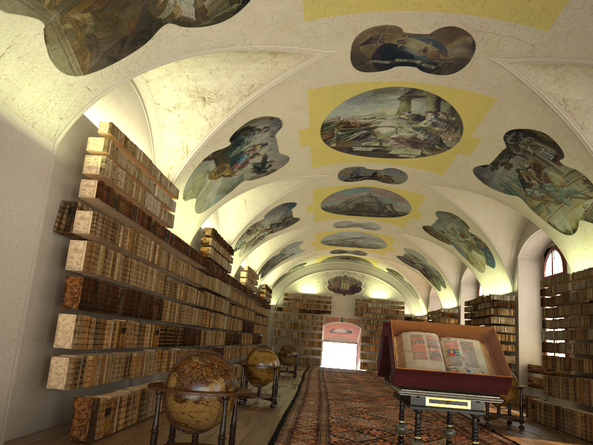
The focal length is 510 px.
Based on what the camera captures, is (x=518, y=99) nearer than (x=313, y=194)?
Yes

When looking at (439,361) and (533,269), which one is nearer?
(439,361)

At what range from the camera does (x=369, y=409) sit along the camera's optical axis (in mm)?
13241

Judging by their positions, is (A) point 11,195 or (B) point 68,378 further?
(B) point 68,378

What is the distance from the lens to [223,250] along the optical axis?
17.5 m

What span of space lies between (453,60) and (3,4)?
8095mm

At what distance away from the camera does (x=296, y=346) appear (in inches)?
1422

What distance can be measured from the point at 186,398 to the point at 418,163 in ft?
40.2

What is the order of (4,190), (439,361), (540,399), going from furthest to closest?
(540,399) → (4,190) → (439,361)

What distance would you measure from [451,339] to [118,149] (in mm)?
5928

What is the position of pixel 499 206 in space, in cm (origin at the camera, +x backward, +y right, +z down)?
(-1793, 709, -91)

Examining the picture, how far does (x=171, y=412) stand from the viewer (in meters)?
6.03

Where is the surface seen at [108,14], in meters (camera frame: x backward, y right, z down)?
(-6.95, -2.55, -2.95)

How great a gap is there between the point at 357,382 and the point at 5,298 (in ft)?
60.2

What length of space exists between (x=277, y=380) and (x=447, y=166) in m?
8.20

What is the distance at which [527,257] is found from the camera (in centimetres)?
1897

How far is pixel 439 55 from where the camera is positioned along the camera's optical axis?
1038cm

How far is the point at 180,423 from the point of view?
6.05m

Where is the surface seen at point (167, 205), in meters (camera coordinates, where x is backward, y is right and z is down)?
(-11.21, -2.81, -0.58)

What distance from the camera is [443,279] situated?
2748cm

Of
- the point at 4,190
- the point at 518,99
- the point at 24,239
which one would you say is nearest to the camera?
the point at 4,190

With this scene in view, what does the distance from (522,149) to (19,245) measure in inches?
447

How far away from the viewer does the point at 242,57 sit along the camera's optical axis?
396 inches
